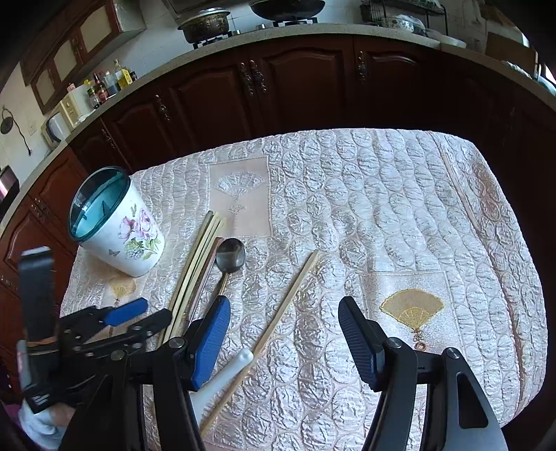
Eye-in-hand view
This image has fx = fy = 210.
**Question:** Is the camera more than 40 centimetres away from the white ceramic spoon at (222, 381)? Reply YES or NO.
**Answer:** NO

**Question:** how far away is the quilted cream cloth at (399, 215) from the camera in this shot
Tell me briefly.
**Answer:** 24.4 centimetres.

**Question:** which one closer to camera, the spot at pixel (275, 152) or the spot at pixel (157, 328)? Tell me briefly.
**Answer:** The spot at pixel (157, 328) is in front.

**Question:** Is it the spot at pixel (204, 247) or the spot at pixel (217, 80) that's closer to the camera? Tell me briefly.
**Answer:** The spot at pixel (204, 247) is the nearer one.

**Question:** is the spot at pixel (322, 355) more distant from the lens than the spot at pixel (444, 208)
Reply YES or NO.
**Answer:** NO

